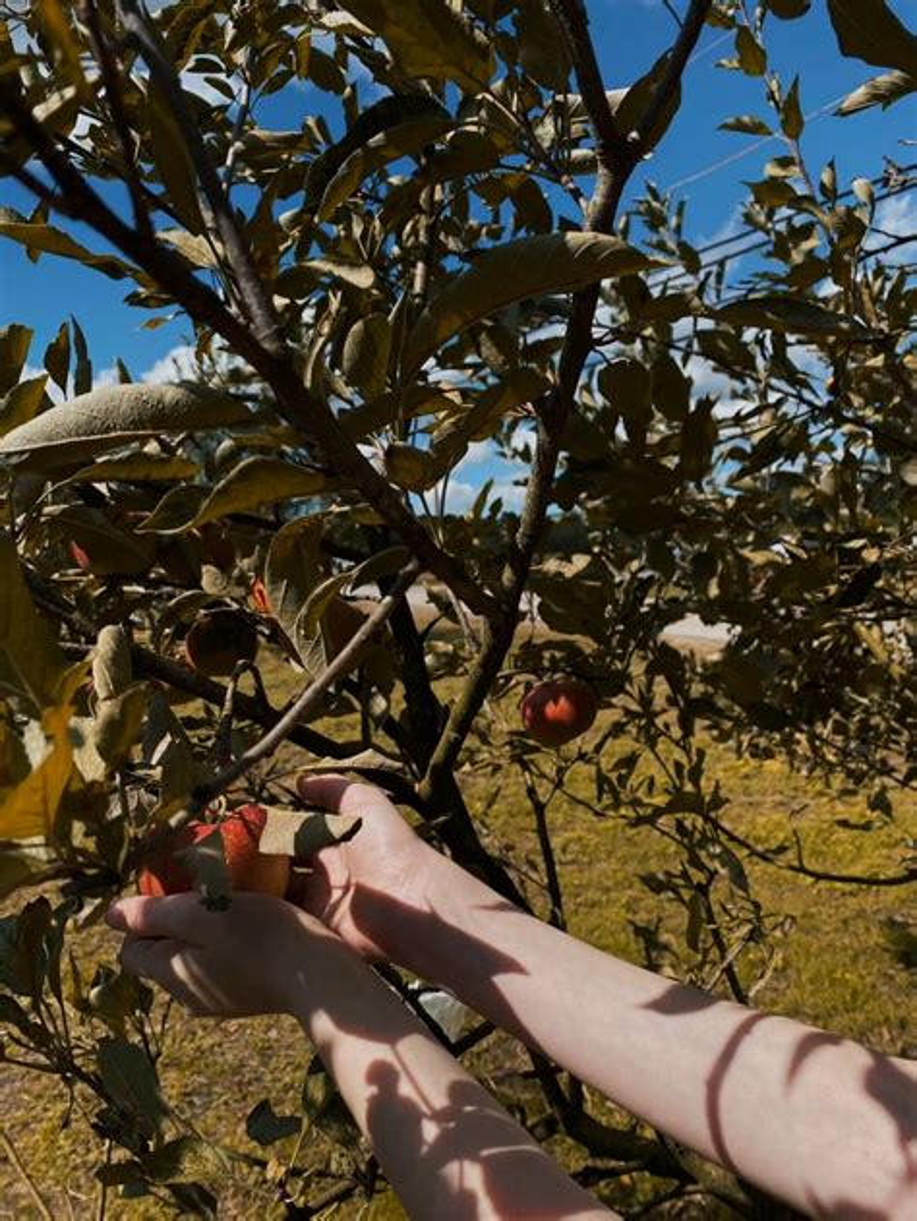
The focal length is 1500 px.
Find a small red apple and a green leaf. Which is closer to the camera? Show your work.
Small red apple: pixel (235, 850), depth ~ 79.2 cm
Green leaf: pixel (517, 283), depth ~ 51.7 cm
Compare the depths: 51.7 < 79.2
Answer: green leaf
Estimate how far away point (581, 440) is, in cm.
88.6
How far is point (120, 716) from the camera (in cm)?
53.2
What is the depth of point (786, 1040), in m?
0.721
